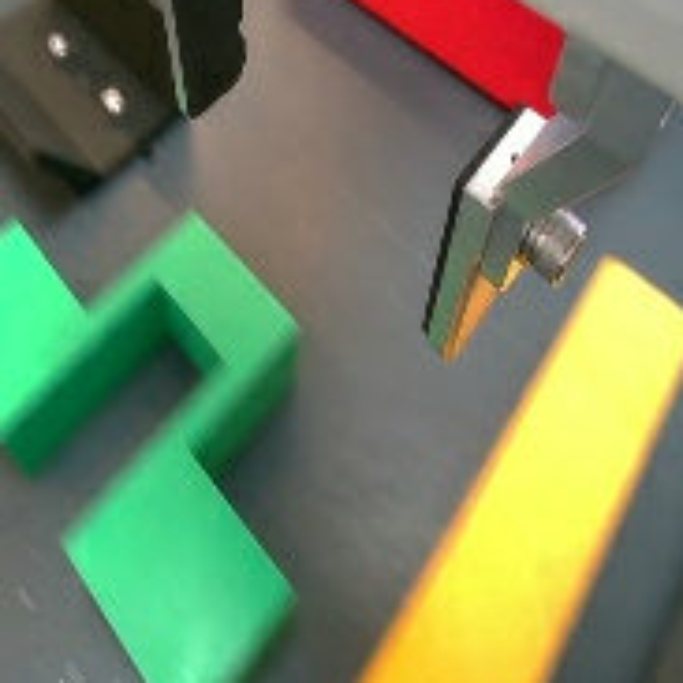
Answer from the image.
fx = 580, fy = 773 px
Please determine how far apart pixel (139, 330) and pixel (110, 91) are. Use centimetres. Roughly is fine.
Approximately 12 centimetres.

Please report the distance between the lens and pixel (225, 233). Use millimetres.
About 275 millimetres.

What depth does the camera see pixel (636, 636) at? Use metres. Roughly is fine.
It's roughly 0.22 metres from the lens.

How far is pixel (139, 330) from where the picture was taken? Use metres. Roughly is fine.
The depth is 0.23 metres.

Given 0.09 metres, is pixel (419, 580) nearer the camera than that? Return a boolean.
false

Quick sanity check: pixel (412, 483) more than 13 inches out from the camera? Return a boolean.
false

